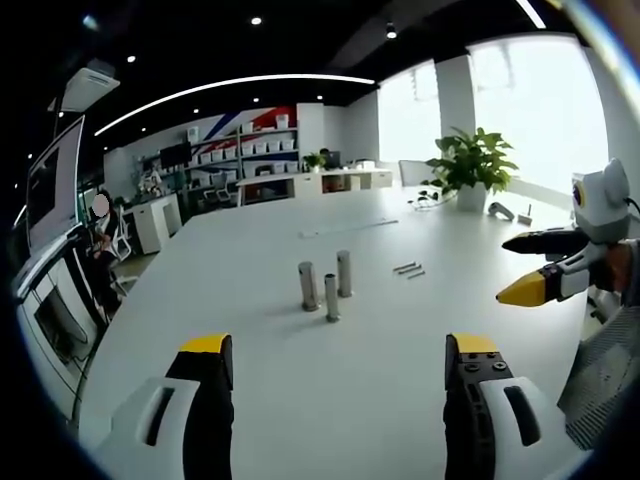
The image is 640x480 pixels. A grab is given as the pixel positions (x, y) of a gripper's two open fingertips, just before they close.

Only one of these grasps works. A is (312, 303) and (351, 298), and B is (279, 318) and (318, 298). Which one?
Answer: A

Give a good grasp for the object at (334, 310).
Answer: [[316, 299], [345, 297]]

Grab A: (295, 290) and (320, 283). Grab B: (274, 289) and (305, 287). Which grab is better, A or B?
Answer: A

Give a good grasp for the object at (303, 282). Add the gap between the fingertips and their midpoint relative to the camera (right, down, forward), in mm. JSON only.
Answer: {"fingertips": [[292, 288], [323, 284]], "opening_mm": 41, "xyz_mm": [-33, 53, 270]}

